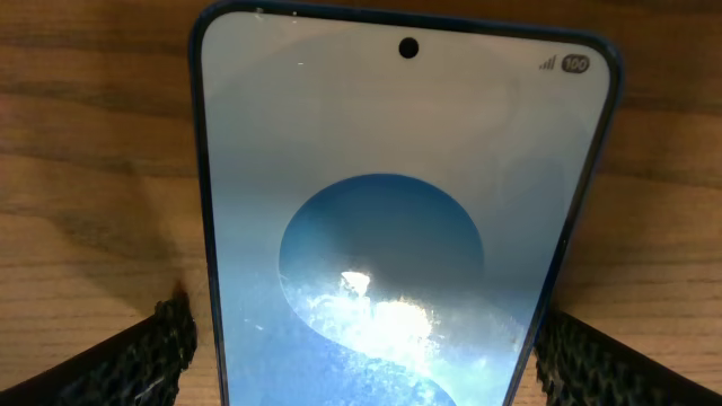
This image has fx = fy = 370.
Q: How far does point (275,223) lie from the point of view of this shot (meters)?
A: 0.078 m
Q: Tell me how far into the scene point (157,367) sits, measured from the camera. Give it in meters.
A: 0.085 m
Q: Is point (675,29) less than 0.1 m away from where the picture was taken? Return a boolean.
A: true
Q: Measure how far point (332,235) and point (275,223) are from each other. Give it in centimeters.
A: 1.2 cm
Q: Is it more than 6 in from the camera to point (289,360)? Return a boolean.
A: false
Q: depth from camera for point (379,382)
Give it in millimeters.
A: 95 mm
